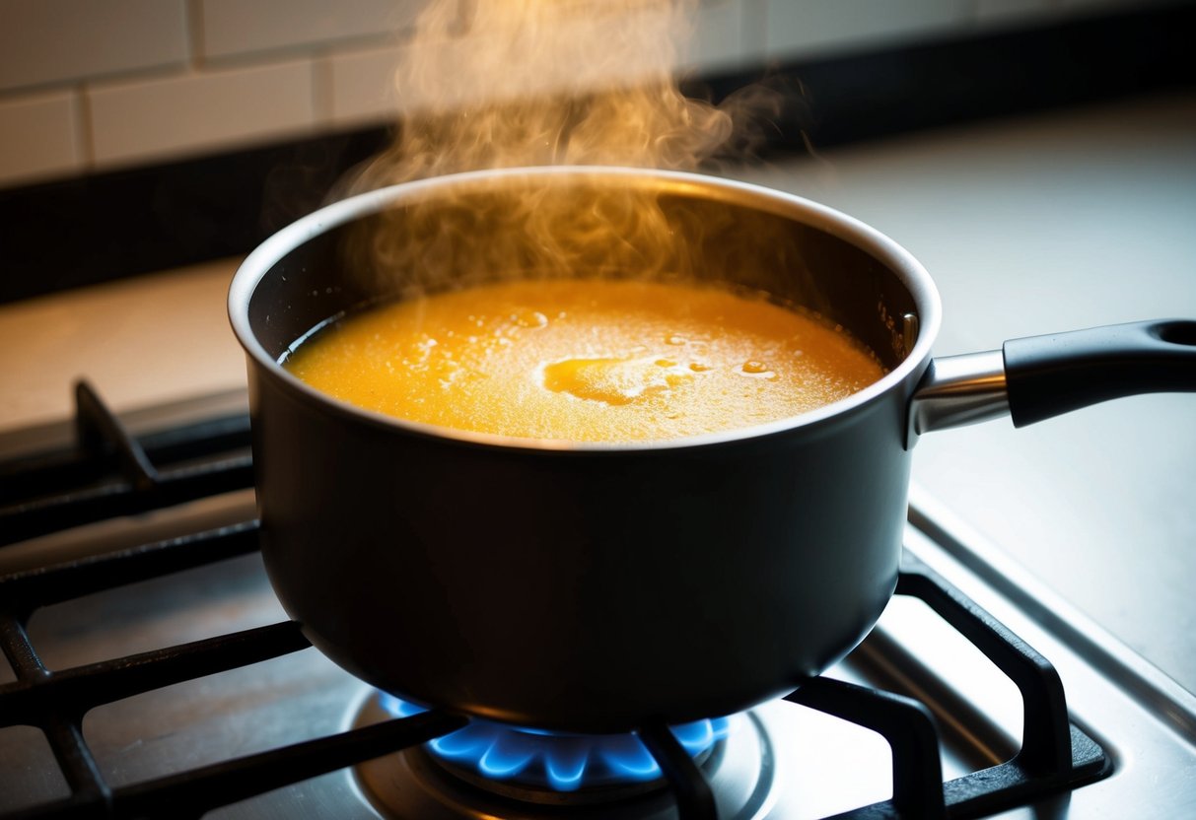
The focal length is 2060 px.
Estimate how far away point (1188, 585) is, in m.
0.669
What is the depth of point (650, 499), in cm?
49.8
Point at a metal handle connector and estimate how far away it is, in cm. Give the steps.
Position in the image: (958, 393)
Opposite edges: (909, 421), (1004, 367)
Apparent span = √((1004 - 909)² + (421 - 367)²) = 109 px
True span ≈ 2.8 cm
Distance from the camera = focal length · true span / apparent span = 2060 · 2.8 / 109 = 52.9 cm
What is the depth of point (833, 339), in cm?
66.0
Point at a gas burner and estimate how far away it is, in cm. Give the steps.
Position in the image: (557, 756)
Opposite edges: (383, 708), (703, 760)
Apparent span = √((703 - 383)² + (760 - 708)²) = 324 px
True span ≈ 9.2 cm
Distance from the camera = focal length · true span / apparent span = 2060 · 9.2 / 324 = 58.5 cm
